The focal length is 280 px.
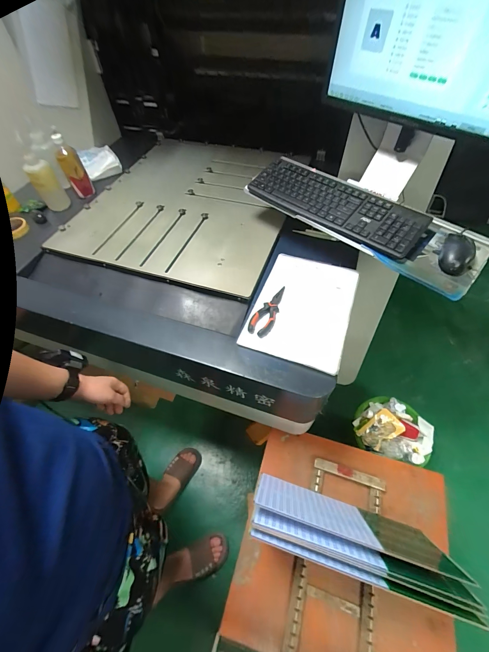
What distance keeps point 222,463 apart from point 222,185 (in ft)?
3.828

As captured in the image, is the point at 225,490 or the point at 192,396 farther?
the point at 225,490

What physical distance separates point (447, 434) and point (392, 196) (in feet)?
3.799

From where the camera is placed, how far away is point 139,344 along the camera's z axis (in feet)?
2.065

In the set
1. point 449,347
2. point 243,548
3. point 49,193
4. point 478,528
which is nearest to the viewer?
point 243,548

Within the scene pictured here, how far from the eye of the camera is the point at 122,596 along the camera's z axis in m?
0.426

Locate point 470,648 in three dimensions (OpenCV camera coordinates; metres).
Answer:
(0.732, 1.046, 0.899)

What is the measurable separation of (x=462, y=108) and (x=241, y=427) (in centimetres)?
132.2

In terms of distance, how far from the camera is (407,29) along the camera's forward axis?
51.1 cm

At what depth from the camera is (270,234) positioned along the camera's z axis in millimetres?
814

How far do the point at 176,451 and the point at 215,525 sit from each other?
34.9cm

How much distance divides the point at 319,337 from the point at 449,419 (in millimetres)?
1164

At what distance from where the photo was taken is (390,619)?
606 millimetres

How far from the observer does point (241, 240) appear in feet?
2.643

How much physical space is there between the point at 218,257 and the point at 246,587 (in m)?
0.808

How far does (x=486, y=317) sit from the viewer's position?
160.0 cm

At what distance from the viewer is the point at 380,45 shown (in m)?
0.570

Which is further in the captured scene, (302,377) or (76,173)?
(76,173)

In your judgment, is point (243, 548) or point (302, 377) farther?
point (243, 548)

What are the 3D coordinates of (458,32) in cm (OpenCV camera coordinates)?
(37.5, -51.5, 48.5)

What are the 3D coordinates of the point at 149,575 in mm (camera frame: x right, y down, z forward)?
(-182, 481, 535)

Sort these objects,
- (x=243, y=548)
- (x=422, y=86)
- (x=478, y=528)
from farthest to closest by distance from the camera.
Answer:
(x=478, y=528)
(x=243, y=548)
(x=422, y=86)

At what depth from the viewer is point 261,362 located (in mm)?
589
